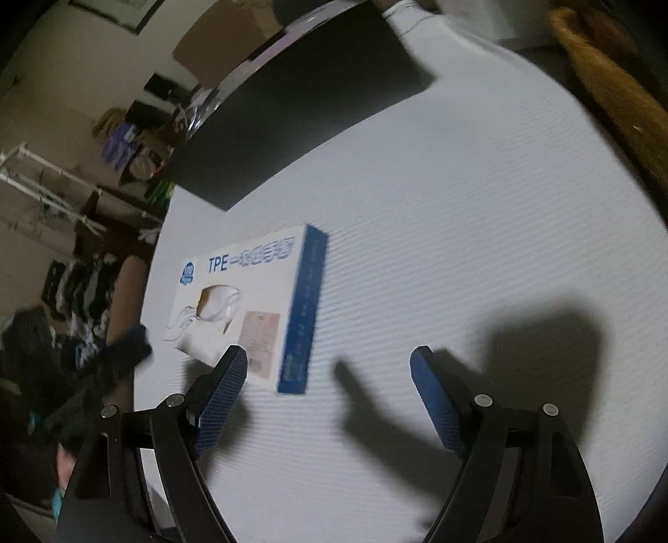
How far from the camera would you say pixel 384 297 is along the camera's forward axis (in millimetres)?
154

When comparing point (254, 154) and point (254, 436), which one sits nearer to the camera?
point (254, 436)

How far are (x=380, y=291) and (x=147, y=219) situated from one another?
1.60 meters

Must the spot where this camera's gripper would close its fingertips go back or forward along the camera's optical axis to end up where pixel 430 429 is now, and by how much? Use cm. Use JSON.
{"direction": "back", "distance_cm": 1.9}

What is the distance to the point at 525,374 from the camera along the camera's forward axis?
0.09 meters

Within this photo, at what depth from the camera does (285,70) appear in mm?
170

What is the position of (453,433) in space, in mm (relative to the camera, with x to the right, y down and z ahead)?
(41, 51, 65)

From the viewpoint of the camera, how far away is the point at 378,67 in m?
0.17

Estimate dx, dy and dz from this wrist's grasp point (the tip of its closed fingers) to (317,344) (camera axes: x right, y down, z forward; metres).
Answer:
(-0.009, 0.010, 0.044)

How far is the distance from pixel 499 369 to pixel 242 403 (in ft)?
0.65

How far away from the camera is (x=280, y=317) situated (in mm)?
171

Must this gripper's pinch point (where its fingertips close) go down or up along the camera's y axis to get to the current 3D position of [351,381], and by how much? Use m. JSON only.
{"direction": "down", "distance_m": 0.027}

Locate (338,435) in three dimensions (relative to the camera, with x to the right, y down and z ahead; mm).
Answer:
(6, 98, 139)

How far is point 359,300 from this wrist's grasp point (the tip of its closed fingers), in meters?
0.04

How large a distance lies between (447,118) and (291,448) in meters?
0.28

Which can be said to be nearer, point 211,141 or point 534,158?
point 534,158

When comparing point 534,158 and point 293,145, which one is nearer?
point 534,158

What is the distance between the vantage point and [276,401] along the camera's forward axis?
0.18 meters

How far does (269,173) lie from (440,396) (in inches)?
11.46

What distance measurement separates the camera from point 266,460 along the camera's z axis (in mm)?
163

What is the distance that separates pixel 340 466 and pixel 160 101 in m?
2.18

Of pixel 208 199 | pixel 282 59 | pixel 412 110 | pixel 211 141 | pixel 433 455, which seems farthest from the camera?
pixel 208 199

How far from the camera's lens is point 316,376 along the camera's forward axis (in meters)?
0.16

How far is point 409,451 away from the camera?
0.11m

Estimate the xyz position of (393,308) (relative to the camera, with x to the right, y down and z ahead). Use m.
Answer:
(0.038, 0.018, 0.148)

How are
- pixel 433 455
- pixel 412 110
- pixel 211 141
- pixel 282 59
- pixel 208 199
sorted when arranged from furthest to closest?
pixel 208 199, pixel 211 141, pixel 412 110, pixel 282 59, pixel 433 455
